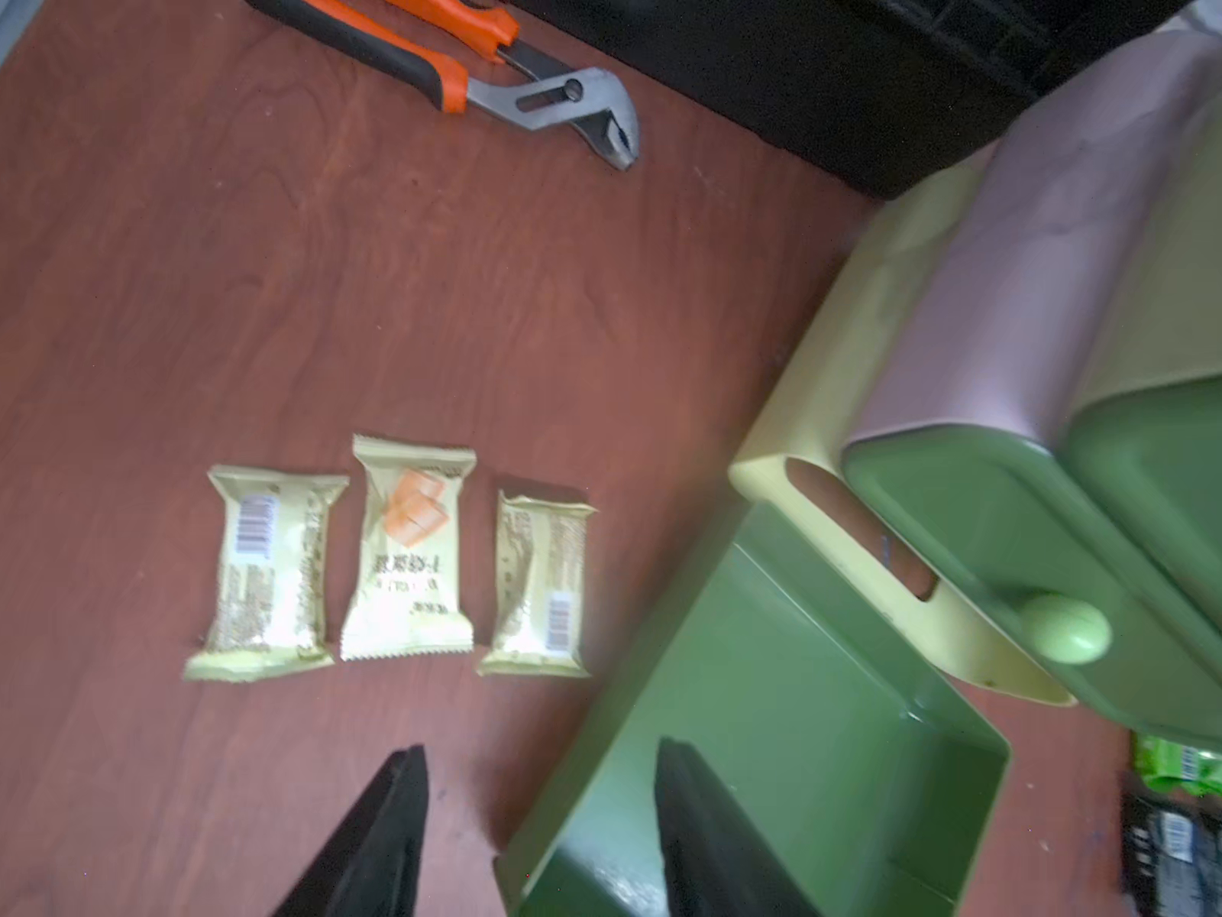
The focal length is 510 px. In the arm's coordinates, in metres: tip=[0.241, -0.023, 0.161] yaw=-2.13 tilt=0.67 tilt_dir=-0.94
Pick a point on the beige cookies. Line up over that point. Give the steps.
Beige cookies: at (408, 547)
Where the gripper would land: (456, 631)
Offset right in the image ≈ -0.022 m
Offset up in the image ≈ 0.036 m
Image right, in the arm's axes = (cos(yaw), sin(yaw)) = (cos(-2.13), sin(-2.13)) = (-0.531, -0.848)
Image up, in the arm's axes = (-sin(yaw), cos(yaw)) = (0.848, -0.531)
Move = offset right · image right + offset up · image up = -0.022 · (-0.531, -0.848) + 0.036 · (0.848, -0.531) = (0.042, 0.000) m
New position = tip + move = (0.241, -0.023) + (0.042, 0.000) = (0.283, -0.023) m
Distance to move = √(0.042² + 0.000²) = 0.042 m
Lined up to begin with (within 0.02 m)? 0.042 ≥ 0.02, so no
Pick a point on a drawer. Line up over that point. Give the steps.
Drawer: at (815, 715)
Where the gripper would land: (456, 631)
Offset right in the image ≈ 0.202 m
Offset up in the image ≈ -0.052 m
Image right, in the arm's axes = (cos(yaw), sin(yaw)) = (cos(-2.13), sin(-2.13)) = (-0.531, -0.848)
Image up, in the arm's axes = (-sin(yaw), cos(yaw)) = (0.848, -0.531)
Move = offset right · image right + offset up · image up = 0.202 · (-0.531, -0.848) + (-0.052) · (0.848, -0.531) = (-0.151, -0.144) m
New position = tip + move = (0.241, -0.023) + (-0.151, -0.144) = (0.090, -0.167) m
Distance to move = √((-0.151)² + (-0.144)²) = 0.209 m
Lined up to begin with (within 0.02 m)? 0.209 ≥ 0.02, so no
